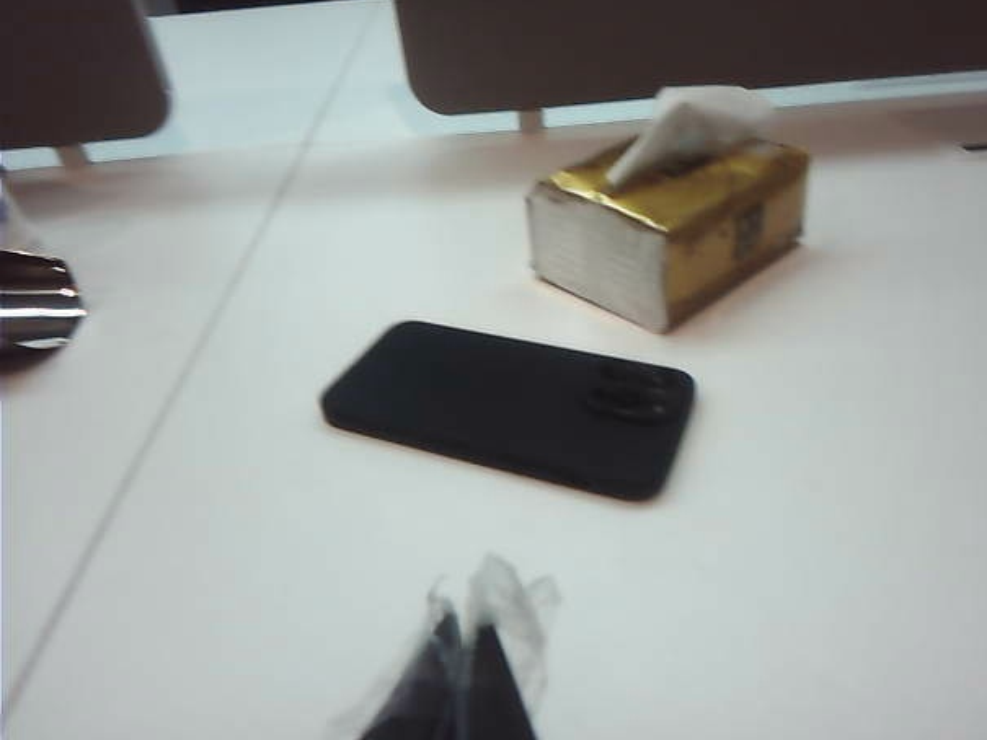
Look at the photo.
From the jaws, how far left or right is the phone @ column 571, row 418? Right: 0.023 meters
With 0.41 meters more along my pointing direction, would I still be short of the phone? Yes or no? No
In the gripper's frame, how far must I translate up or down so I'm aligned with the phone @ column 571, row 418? Down: 0.100 meters
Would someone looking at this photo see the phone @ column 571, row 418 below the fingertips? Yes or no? No
